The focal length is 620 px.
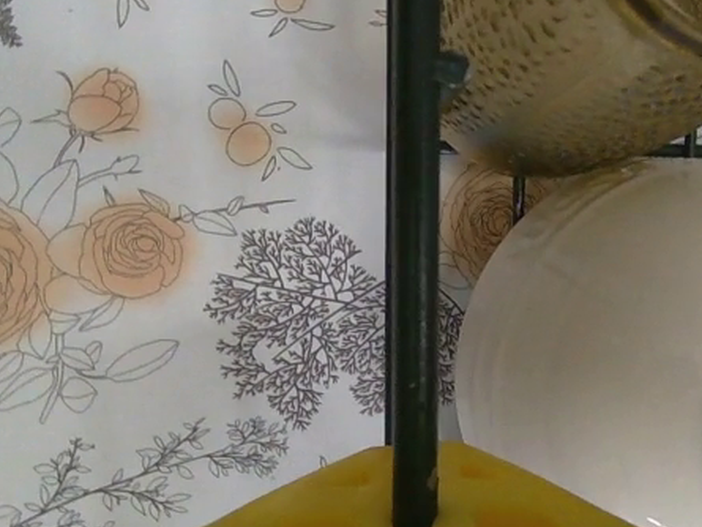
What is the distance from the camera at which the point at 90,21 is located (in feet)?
0.547

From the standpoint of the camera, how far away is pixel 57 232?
0.170 metres

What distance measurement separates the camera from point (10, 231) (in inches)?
6.63

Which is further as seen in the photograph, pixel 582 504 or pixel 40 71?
pixel 40 71

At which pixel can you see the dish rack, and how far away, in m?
[414, 188], 0.066 m

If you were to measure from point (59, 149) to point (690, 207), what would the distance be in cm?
15.6

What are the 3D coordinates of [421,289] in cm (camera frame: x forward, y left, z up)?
(6.7, -0.8, -0.3)

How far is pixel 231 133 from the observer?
0.173 meters

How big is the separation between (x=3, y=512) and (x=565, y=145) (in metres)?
0.173

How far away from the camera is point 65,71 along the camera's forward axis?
16.7 cm

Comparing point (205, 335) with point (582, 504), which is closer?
point (582, 504)

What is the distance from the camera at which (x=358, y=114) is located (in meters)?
0.177

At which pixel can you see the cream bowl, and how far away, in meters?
(647, 379), 0.110 meters

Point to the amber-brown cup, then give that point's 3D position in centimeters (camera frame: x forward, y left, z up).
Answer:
(584, 13), at (8.5, -3.4, 3.6)

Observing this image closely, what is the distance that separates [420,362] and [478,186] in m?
0.123

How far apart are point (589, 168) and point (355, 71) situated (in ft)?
0.241

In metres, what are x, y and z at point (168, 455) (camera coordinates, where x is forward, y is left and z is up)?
(0.178, 0.051, -0.054)

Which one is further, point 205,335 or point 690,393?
point 205,335

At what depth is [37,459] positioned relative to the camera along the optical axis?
174mm

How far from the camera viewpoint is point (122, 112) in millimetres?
169
